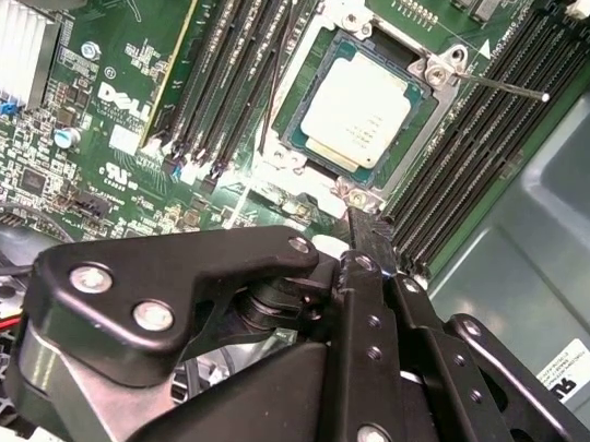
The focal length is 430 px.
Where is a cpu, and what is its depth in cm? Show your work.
Pixel: (355, 109)
Edges: (331, 154), (384, 67)
Size in the image = sqrt((384 - 331)**2 + (154 - 67)**2) = 102 px
True size ~ 4.6 cm
Distance = focal length * true size / size in the image = 430 * 4.6 / 102 = 19.4 cm
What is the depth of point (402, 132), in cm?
21.6
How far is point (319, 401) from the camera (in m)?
0.07
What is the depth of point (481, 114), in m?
0.21
